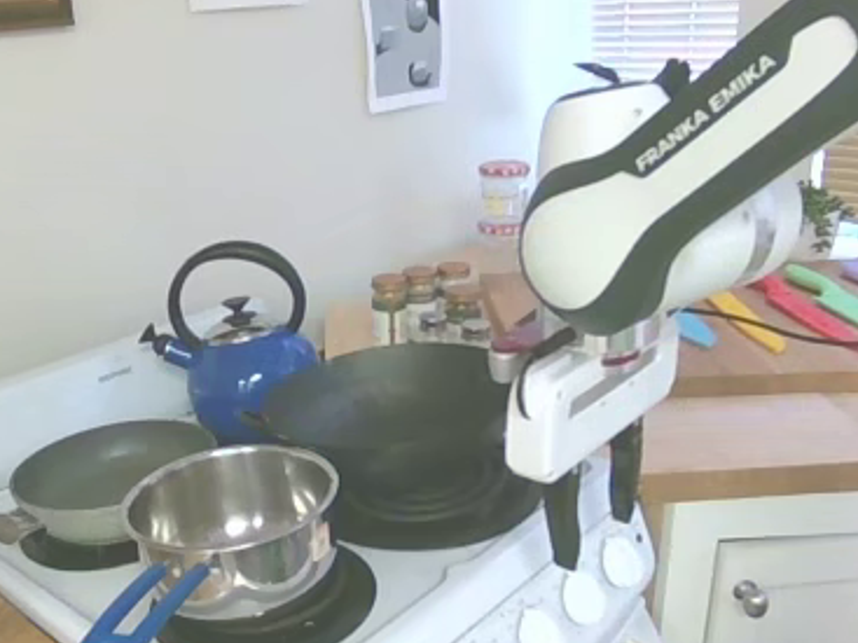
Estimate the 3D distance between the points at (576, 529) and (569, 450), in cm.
8.0
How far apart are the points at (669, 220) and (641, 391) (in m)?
0.275
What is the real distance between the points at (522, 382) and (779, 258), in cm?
17.1
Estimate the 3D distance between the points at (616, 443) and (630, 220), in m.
0.309
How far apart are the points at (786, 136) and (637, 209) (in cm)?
8.0
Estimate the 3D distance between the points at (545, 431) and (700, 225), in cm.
19.8
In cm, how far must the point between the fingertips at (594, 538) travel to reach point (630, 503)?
4.4
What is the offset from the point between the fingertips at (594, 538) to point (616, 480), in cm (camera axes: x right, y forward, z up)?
2.2, 1.6, 4.5
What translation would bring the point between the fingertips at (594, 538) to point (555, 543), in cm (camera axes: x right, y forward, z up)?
-4.1, -3.5, 0.3
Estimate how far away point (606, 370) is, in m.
0.663
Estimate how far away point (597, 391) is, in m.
0.664
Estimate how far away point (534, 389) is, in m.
0.621
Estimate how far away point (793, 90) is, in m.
0.404
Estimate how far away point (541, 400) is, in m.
0.617
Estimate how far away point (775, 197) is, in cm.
53.1
